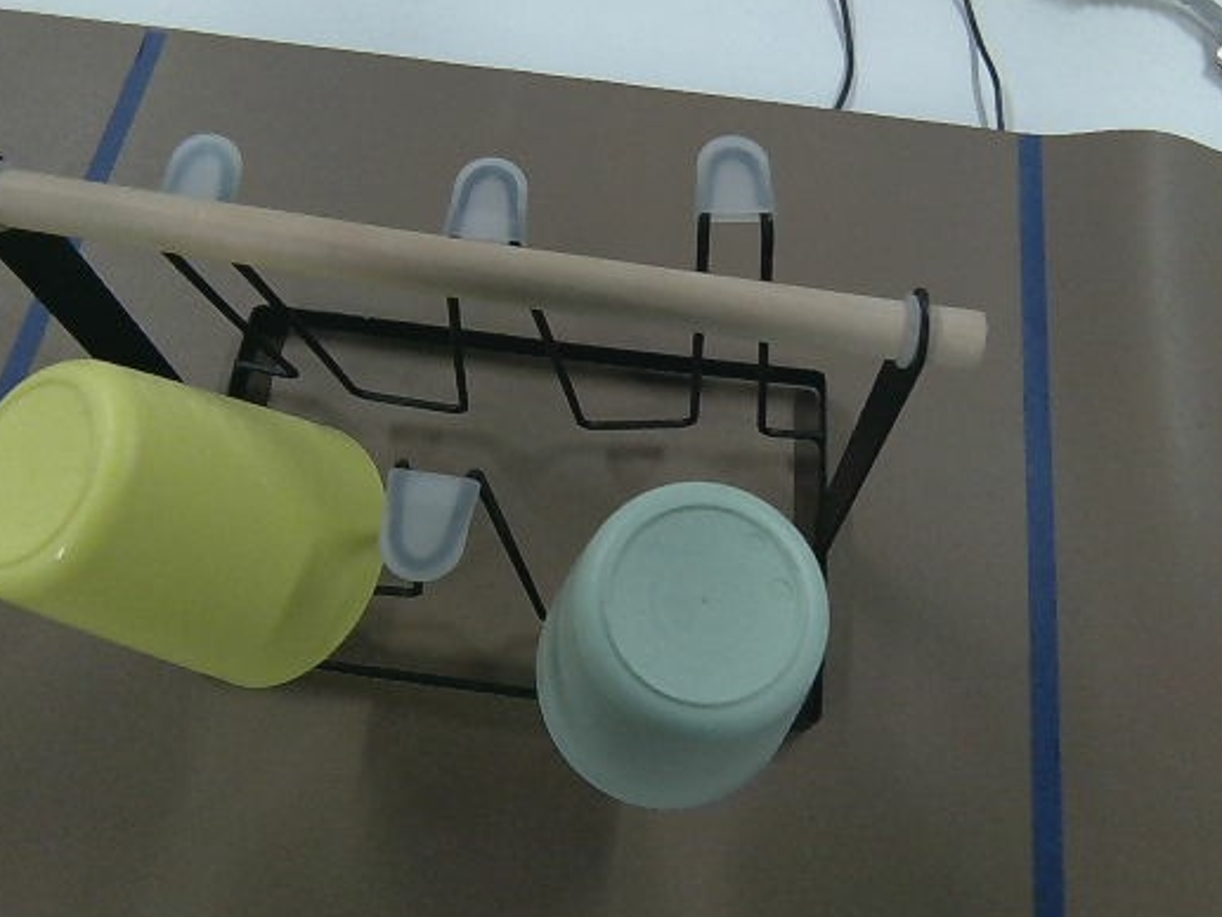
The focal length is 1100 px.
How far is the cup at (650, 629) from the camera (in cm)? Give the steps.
Actual size ≈ 6.1 cm
Endpoints: (563, 586), (799, 704)
Size in the image = √((799 - 563)² + (704 - 586)²) = 264 px
Distance = focal length × actual size / size in the image = 1100 × 6.1 / 264 = 25.4 cm
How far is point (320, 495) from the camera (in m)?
0.289
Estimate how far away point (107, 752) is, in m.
0.375
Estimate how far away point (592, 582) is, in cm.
24.7
